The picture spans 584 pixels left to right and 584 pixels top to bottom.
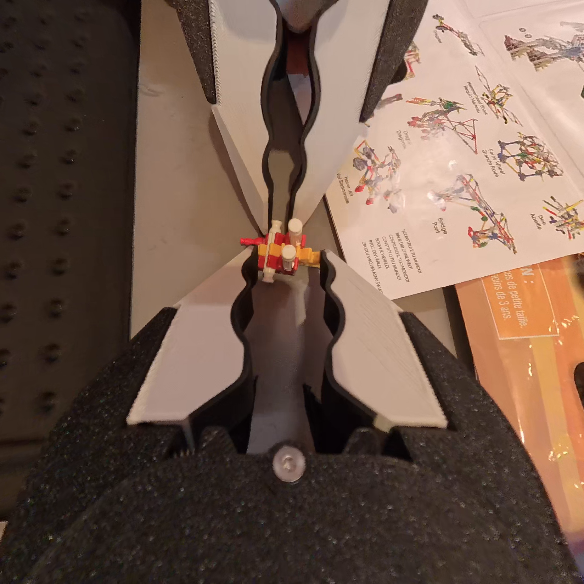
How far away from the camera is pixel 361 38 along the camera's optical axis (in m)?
0.103

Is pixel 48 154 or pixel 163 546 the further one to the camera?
pixel 48 154

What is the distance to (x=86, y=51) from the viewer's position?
0.571 ft

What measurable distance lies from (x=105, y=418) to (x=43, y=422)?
102 millimetres

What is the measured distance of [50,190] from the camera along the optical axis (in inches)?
6.04

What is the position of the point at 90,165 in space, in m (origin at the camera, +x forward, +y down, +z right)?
(0.158, -0.072, -0.114)

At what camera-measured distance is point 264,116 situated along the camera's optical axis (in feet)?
0.387

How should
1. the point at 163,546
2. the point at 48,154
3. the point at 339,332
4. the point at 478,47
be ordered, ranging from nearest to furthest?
1. the point at 163,546
2. the point at 339,332
3. the point at 48,154
4. the point at 478,47

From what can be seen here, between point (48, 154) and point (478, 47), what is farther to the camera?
point (478, 47)

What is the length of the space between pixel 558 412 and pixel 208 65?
0.213 m

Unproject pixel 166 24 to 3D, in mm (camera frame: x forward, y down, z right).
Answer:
(204, -201, -94)

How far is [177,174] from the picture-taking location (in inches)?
6.99

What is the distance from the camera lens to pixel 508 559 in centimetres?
4.3

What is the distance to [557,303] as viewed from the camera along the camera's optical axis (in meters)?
0.146

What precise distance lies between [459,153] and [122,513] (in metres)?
0.205

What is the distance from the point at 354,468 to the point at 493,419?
36 mm

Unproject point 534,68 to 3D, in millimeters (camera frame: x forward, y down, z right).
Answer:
(183, -148, 160)

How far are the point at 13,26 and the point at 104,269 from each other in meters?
0.181

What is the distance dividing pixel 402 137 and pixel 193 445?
0.186 meters

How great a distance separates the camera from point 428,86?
0.575 feet

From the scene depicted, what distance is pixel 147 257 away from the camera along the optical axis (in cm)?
16.6

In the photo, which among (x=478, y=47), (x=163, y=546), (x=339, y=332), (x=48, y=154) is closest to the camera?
(x=163, y=546)

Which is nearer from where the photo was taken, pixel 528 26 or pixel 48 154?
pixel 48 154
